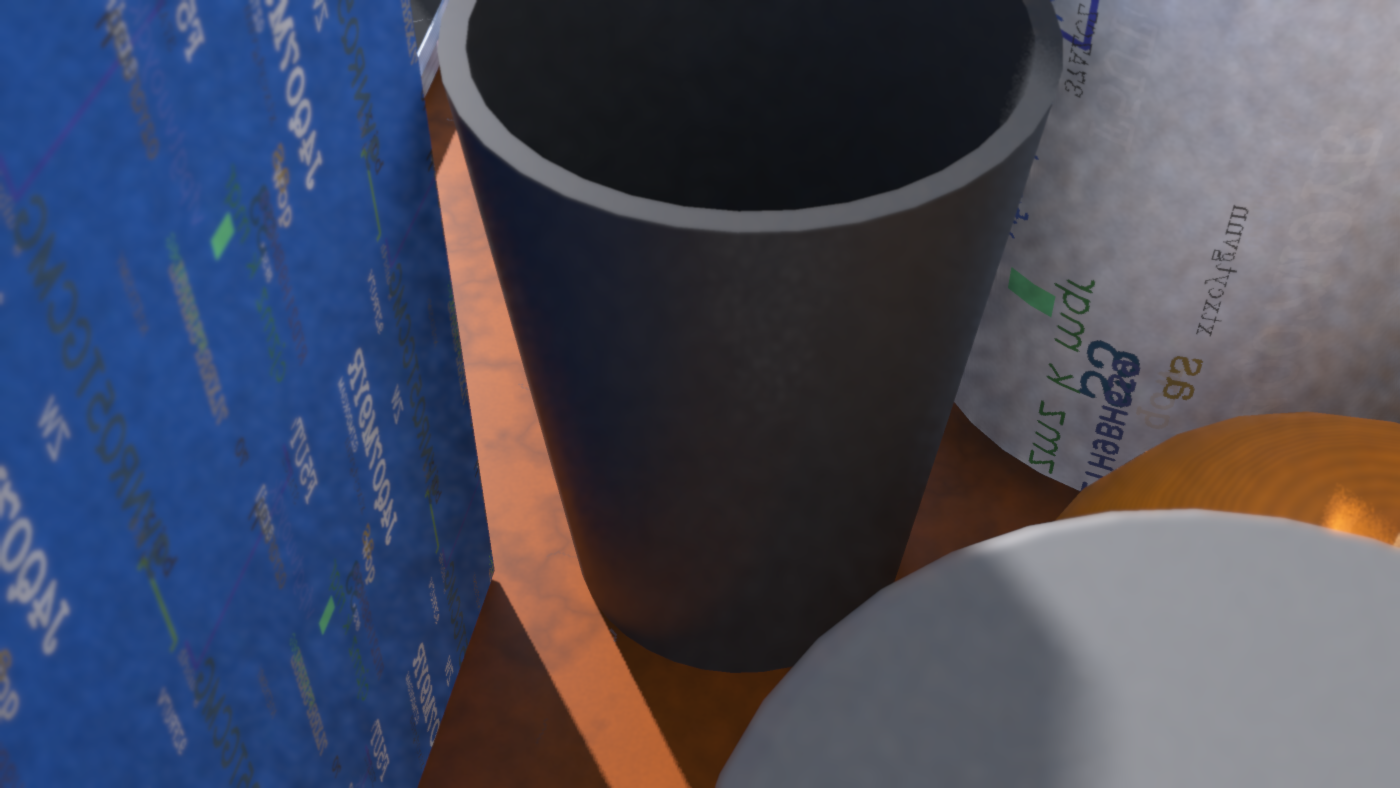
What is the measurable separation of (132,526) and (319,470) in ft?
0.127

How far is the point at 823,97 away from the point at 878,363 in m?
0.053

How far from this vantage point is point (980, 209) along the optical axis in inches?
6.78

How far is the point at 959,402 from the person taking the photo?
0.258m

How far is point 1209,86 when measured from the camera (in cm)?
19.3

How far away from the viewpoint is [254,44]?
0.139 meters

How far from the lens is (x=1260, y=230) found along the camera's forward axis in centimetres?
20.5

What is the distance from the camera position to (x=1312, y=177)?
7.81 inches

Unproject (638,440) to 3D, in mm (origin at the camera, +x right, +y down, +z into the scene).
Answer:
(-7, 5, 193)

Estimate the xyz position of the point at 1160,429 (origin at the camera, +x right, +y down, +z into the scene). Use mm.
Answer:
(63, 5, 232)

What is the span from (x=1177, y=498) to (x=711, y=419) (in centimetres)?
5.0

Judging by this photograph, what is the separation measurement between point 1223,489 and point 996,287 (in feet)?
0.231

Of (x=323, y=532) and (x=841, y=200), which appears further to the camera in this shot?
(x=841, y=200)

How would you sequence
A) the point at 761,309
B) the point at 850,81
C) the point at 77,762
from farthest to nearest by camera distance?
the point at 850,81 → the point at 761,309 → the point at 77,762

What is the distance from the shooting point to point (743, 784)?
0.280ft

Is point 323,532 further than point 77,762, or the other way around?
point 323,532

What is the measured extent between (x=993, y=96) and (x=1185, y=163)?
0.025 m

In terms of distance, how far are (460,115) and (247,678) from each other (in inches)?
2.36

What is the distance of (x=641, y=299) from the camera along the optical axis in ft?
0.565

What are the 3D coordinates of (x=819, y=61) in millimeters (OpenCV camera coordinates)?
(15, -43, 219)

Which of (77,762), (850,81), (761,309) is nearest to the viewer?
(77,762)

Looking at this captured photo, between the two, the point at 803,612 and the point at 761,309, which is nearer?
the point at 761,309

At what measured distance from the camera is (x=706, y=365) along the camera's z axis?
0.585 feet
